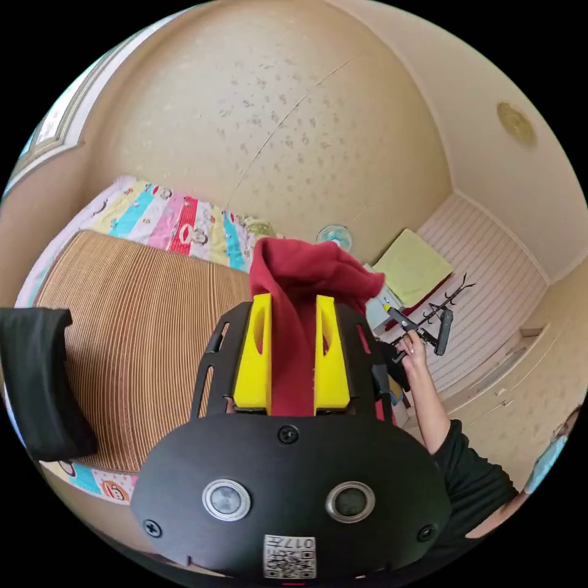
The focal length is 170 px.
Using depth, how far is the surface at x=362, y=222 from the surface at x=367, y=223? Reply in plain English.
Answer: As the crow flies, the surface at x=362, y=222 to the surface at x=367, y=223 is 10 cm.
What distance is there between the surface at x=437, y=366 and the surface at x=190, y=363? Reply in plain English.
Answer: The distance separating the surface at x=437, y=366 and the surface at x=190, y=363 is roughly 316 cm.
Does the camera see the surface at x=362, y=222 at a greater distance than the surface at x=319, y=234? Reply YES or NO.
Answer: YES
